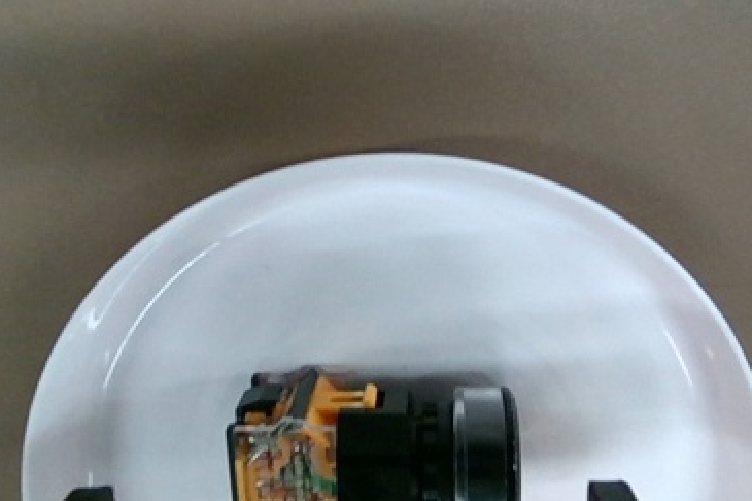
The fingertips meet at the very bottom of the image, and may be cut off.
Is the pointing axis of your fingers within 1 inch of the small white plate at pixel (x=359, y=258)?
No.
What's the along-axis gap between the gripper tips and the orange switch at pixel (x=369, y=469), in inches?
Approx. 0.7 inches.
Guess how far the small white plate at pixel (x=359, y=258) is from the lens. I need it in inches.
It's roughly 7.7 inches from the lens.
